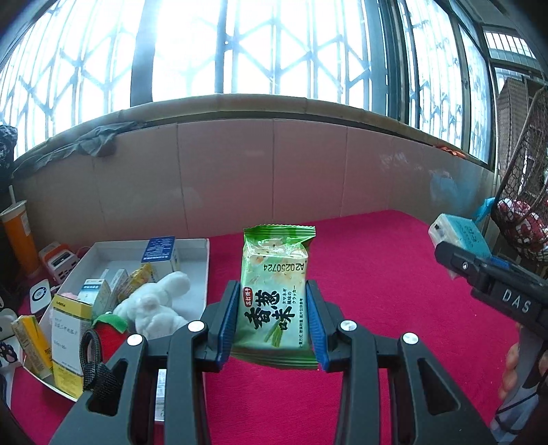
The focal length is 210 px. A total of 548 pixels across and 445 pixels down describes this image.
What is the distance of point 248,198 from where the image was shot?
458 mm

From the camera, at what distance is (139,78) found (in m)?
0.352

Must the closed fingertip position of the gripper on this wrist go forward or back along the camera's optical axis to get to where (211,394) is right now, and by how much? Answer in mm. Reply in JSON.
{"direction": "forward", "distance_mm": 29}

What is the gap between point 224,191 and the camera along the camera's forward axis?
43.3 cm

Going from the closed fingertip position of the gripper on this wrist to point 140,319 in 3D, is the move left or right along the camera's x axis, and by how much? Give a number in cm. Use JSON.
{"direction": "left", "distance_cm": 14.0}

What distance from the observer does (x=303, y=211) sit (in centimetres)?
51.8

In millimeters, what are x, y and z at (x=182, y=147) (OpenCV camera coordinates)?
(-178, -165, 365)

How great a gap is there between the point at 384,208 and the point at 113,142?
756mm

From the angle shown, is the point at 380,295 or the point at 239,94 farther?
the point at 239,94

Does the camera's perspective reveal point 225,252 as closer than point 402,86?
Yes

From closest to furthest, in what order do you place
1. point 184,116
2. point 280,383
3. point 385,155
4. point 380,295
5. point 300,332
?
1. point 300,332
2. point 280,383
3. point 380,295
4. point 184,116
5. point 385,155

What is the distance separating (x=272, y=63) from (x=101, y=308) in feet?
2.509

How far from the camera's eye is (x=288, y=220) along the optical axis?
514 millimetres

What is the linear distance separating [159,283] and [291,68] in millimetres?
723

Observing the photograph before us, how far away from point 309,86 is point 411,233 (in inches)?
22.82

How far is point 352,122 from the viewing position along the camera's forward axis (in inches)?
20.12

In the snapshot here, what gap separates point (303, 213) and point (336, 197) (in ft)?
0.339

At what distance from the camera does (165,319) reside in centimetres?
18.9

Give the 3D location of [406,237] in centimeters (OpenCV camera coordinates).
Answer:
(33.9, 1.7, 45.5)

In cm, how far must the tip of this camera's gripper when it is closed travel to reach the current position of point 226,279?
21.7

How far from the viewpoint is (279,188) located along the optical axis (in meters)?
0.472

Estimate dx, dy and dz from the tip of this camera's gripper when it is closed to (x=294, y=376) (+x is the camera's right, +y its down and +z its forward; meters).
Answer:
(0.024, 0.120, 0.054)

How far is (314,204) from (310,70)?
19.78 inches

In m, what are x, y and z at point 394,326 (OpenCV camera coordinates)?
(0.166, 0.131, 0.231)

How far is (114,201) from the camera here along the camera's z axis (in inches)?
13.88

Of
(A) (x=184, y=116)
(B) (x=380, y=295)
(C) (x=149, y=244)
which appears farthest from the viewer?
(A) (x=184, y=116)

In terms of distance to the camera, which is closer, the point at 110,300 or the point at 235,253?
the point at 110,300
